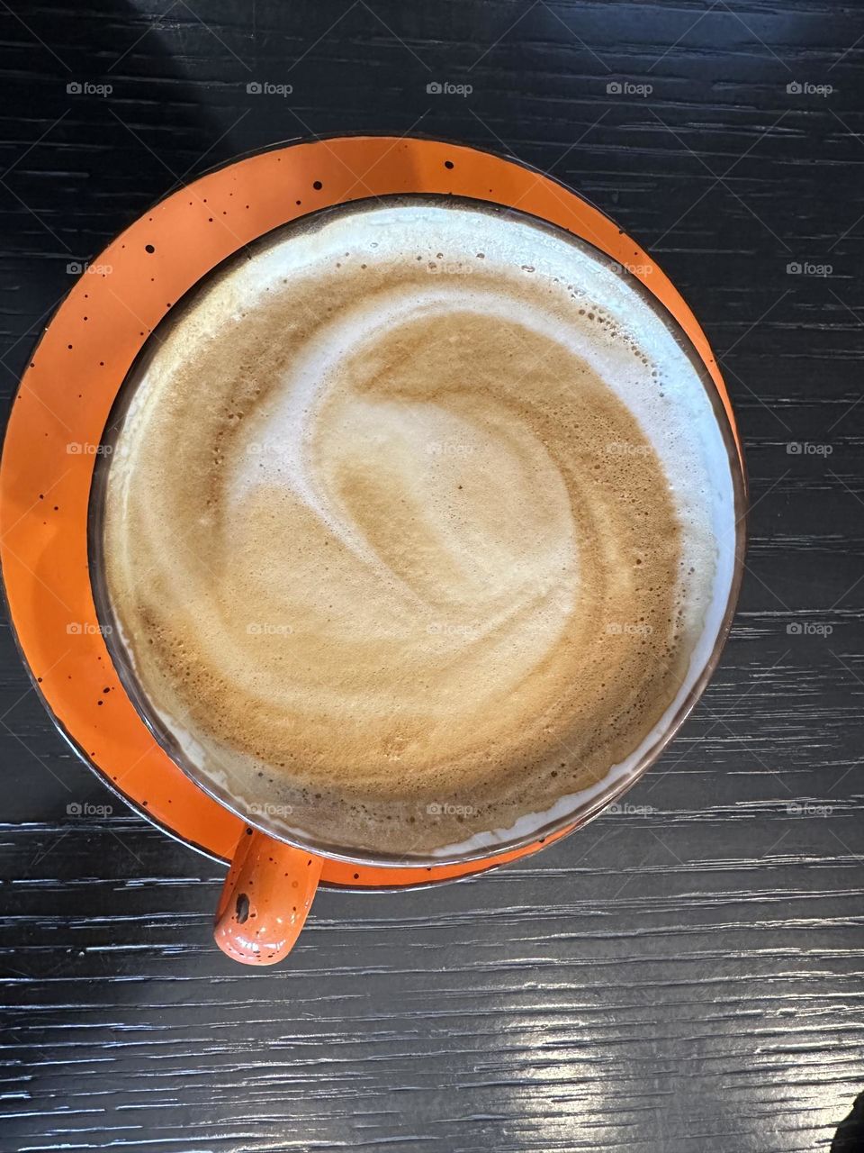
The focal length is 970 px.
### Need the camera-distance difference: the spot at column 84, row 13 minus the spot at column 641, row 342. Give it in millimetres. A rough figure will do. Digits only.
37

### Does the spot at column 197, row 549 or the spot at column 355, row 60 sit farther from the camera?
spot at column 355, row 60

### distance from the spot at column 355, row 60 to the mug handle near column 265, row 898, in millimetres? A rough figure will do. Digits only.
164

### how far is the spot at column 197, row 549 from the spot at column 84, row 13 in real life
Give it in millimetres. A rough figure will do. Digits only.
120

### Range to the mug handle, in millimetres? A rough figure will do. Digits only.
158

